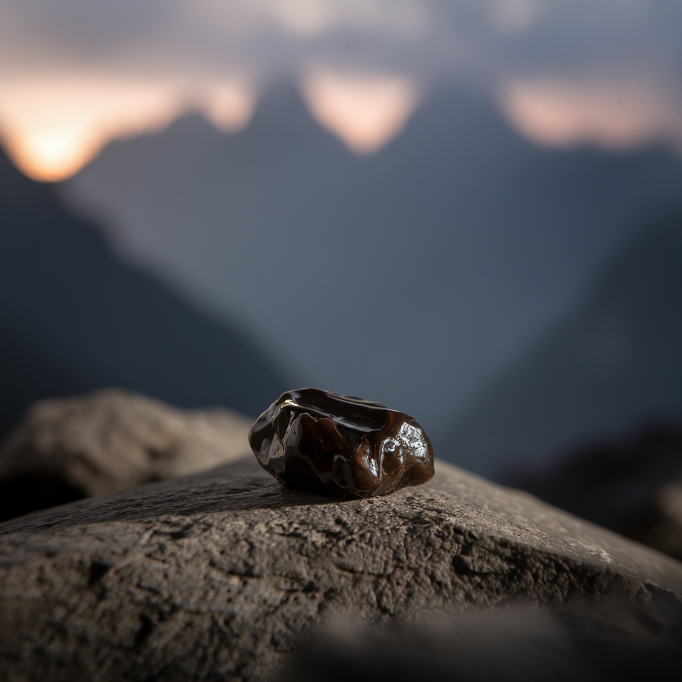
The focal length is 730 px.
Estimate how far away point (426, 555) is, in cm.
13.3
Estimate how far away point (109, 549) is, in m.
0.128
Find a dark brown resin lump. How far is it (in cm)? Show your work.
Pixel: (340, 444)
Edge pixels: (252, 430), (431, 459)
Size in pixels = sqrt((431 - 252)^2 + (459 - 430)^2) = 181 px
Physical size ≈ 3.8 cm
Depth = focal length * physical size / size in pixels = 730 * 3.8 / 181 = 15.3 cm
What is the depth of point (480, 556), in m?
0.134
